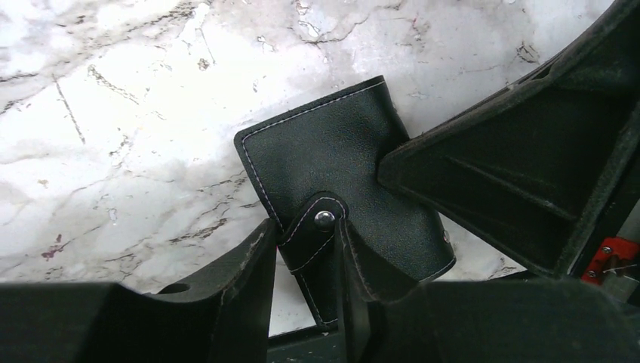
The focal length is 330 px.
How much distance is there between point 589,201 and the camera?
91 millimetres

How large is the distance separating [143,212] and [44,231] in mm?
47

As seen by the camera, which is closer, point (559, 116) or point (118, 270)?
point (559, 116)

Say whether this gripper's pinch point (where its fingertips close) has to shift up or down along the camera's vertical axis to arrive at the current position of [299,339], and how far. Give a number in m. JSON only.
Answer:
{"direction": "down", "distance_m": 0.069}

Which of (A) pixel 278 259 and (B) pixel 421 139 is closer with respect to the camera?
(B) pixel 421 139

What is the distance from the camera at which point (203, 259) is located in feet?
0.554

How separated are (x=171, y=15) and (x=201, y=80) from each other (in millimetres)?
30

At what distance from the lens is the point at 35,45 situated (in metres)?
0.142

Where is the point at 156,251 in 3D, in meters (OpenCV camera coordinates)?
(-0.085, 0.034, 0.165)

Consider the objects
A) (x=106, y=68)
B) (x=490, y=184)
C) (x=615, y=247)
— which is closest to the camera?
(x=615, y=247)

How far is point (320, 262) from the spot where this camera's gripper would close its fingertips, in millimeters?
20

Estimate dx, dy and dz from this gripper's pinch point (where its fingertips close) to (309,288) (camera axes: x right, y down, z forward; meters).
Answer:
(0.001, 0.031, 0.009)

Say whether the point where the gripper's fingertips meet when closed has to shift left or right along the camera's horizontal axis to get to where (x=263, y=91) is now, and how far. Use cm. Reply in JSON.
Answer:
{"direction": "left", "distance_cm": 2.2}

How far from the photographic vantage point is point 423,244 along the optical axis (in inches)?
6.54

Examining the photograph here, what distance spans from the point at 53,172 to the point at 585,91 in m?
0.209

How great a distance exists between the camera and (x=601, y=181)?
0.086 m

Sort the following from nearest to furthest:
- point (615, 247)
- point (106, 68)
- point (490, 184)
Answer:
point (615, 247) → point (490, 184) → point (106, 68)

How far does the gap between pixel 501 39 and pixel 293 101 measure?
0.113 m

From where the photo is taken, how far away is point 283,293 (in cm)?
17.8

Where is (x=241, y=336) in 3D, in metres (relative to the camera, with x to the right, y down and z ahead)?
(-0.018, 0.033, 0.072)

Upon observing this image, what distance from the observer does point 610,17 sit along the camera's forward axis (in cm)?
7.5

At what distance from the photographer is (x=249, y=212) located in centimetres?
16.7

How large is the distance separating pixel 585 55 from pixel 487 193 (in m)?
0.055

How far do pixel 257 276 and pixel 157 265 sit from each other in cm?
10.6

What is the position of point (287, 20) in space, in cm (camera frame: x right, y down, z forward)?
(-1.7, -7.8, 15.3)

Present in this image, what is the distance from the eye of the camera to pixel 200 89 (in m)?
0.154

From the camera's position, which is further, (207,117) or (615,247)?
(207,117)
